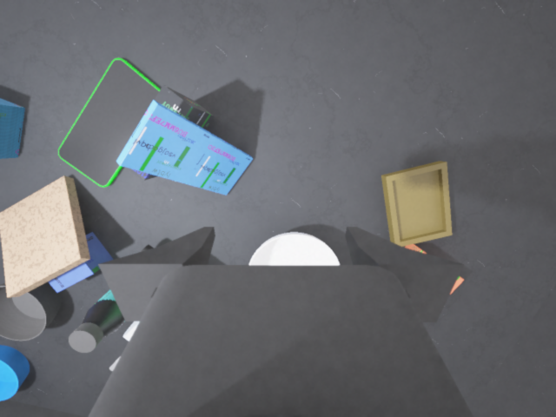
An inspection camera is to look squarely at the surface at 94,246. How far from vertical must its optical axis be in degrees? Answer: 90
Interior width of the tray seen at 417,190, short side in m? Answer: 0.069
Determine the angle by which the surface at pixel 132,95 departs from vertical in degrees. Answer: 90
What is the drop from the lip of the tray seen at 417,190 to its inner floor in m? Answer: 0.008
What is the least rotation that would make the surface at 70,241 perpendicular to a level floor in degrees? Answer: 59
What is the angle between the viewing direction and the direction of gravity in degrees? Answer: 15
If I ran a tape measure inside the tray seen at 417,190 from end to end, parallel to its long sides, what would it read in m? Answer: 0.094
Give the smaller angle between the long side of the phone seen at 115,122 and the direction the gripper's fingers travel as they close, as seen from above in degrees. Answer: 50
